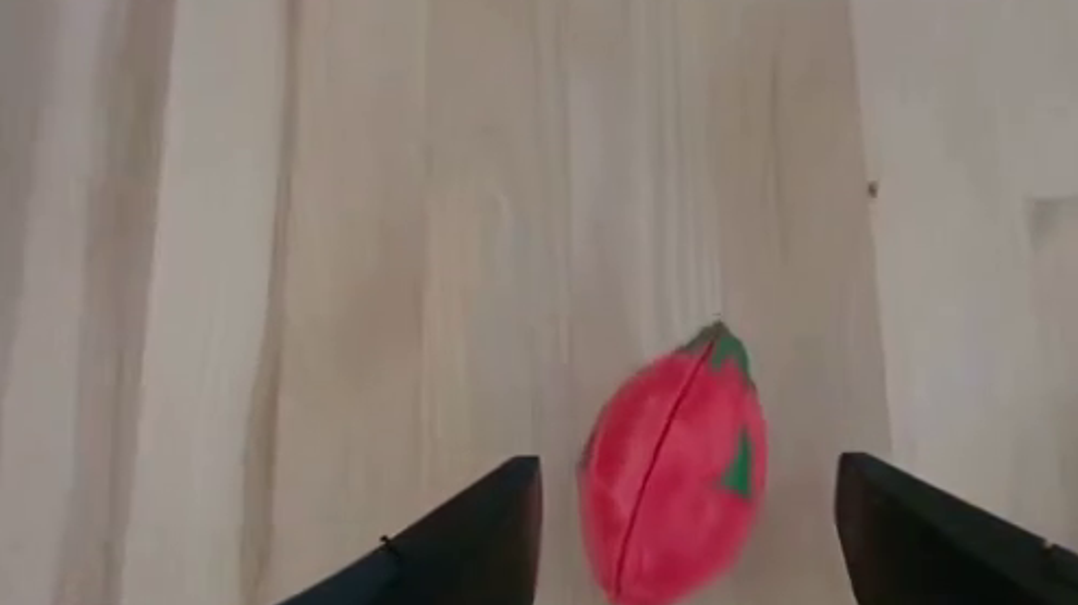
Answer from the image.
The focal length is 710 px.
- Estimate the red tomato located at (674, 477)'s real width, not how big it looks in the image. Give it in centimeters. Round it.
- Roughly 5 centimeters.
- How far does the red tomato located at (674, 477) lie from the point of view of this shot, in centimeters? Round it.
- Roughly 17 centimeters.
